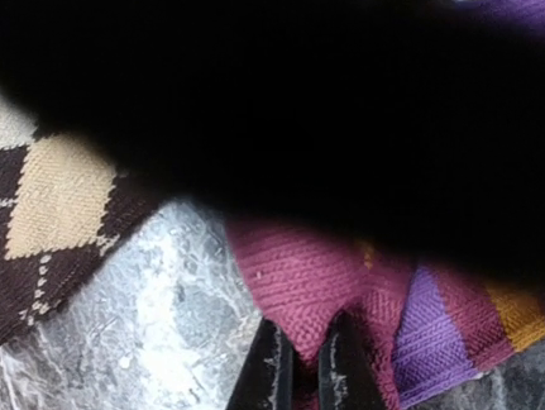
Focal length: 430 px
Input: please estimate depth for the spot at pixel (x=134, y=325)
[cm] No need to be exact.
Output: 11
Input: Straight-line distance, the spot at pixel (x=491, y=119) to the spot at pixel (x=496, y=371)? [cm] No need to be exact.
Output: 6
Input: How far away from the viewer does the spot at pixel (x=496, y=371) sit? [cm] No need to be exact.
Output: 10
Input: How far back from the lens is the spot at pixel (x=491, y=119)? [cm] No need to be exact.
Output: 9
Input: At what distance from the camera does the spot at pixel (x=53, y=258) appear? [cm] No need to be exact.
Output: 10
